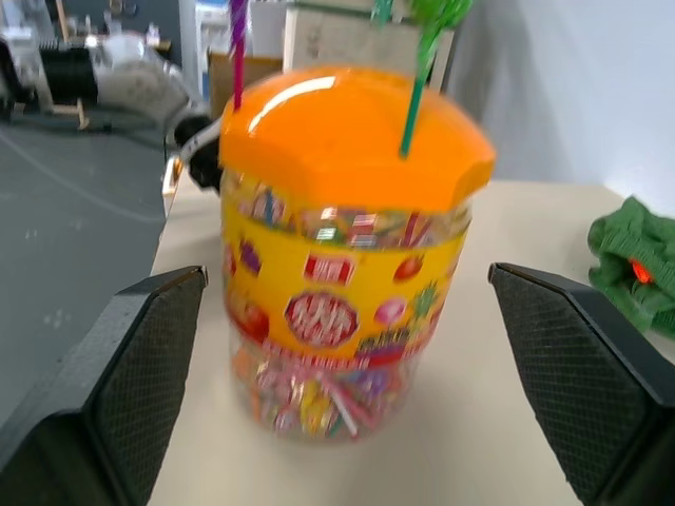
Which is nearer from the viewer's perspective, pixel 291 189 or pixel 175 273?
pixel 175 273

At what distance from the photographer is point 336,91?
18.5cm

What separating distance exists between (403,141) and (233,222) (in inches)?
3.52

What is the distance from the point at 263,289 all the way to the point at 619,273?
0.42 meters

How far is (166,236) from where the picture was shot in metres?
0.43

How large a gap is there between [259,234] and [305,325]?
5.0cm

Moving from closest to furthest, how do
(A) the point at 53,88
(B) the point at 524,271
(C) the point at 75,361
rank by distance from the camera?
(C) the point at 75,361 → (B) the point at 524,271 → (A) the point at 53,88

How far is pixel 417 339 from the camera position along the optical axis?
0.773 feet

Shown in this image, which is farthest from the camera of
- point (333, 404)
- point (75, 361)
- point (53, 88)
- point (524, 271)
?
point (53, 88)

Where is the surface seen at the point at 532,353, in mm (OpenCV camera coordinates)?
(41, 21, 85)

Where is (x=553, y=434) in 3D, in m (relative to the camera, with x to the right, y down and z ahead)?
(0.041, 0.034, 0.076)

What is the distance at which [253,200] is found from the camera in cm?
18.7

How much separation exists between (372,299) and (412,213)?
0.149 feet

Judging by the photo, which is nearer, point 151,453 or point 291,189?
point 151,453

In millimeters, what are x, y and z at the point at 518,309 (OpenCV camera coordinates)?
(41, 13, 91)

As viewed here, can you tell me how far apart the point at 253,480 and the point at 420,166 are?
198mm

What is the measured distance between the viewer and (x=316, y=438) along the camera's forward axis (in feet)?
0.84

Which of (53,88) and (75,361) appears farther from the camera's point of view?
(53,88)

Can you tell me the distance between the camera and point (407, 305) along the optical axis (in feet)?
0.69

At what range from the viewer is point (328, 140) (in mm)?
168

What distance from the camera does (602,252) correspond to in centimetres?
44.6

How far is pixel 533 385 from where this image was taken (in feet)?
0.28
